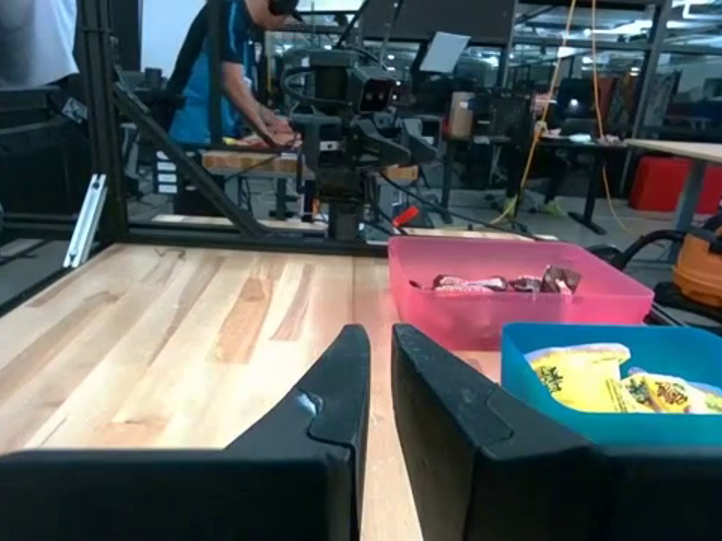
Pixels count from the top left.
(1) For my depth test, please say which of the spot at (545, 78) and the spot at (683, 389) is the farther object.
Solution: spot at (545, 78)
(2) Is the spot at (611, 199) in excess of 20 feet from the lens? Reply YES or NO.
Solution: NO.
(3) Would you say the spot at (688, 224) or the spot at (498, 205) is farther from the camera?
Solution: spot at (498, 205)
